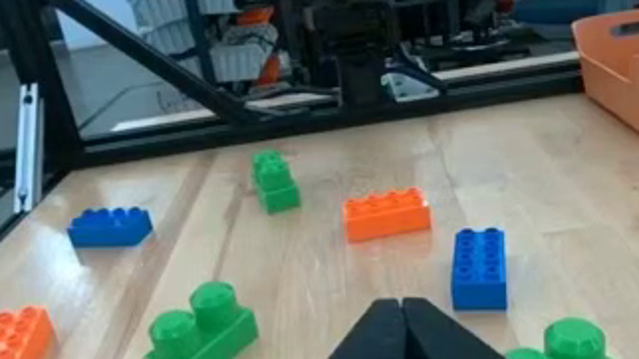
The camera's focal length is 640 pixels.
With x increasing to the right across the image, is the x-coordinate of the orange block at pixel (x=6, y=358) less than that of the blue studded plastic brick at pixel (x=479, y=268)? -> yes
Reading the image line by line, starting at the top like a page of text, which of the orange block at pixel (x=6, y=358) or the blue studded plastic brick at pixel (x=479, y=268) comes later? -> the orange block
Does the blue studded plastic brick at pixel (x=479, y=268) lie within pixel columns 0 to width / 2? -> no
